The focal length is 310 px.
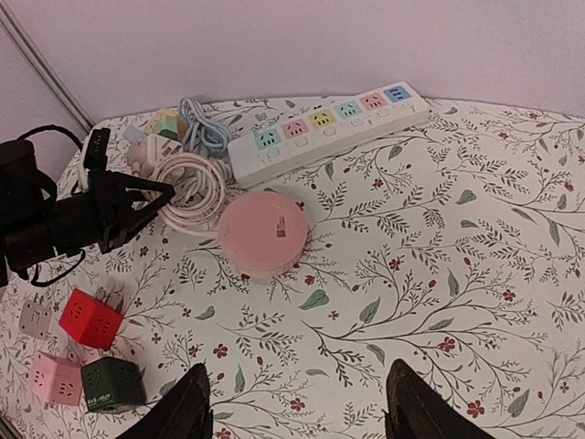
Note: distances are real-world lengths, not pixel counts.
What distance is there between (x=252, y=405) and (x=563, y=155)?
1.773 ft

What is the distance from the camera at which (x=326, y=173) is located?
419 mm

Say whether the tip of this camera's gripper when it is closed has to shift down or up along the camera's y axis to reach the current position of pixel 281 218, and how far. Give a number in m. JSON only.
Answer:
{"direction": "up", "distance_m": 0.052}

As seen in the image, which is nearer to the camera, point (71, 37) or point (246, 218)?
point (246, 218)

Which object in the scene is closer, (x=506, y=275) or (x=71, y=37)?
(x=506, y=275)

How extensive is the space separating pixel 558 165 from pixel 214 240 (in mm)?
508

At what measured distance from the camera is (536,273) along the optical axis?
0.919ft

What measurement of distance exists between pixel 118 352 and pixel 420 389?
406mm

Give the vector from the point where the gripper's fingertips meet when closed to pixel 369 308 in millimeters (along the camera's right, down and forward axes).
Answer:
(79, 43, 220)

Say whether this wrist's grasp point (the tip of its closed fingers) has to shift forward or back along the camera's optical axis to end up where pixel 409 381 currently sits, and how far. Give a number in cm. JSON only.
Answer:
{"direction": "back", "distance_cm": 1.9}

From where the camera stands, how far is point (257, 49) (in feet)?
1.505

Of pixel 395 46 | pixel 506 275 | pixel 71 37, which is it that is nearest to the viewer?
pixel 506 275

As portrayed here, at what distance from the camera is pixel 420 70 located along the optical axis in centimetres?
42.1

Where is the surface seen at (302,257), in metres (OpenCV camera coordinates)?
(0.010, 0.046, 0.363)

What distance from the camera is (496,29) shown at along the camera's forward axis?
31.8 cm

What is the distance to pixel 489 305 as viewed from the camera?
0.918 feet

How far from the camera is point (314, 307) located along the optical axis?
327 millimetres

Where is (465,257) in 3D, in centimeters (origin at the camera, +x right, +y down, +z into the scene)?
(19.4, 4.5, 31.4)

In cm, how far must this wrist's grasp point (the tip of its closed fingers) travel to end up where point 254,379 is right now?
24.1

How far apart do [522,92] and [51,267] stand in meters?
0.880

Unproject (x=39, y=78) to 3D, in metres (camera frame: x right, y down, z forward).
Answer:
(-0.625, -0.343, 0.536)

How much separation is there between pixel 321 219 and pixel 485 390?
27.4 centimetres

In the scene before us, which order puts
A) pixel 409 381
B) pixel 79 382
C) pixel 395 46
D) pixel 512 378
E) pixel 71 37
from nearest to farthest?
pixel 409 381 < pixel 512 378 < pixel 79 382 < pixel 395 46 < pixel 71 37

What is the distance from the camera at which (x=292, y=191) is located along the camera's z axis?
416 mm

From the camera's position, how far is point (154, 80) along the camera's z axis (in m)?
0.551

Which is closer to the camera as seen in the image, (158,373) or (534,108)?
(158,373)
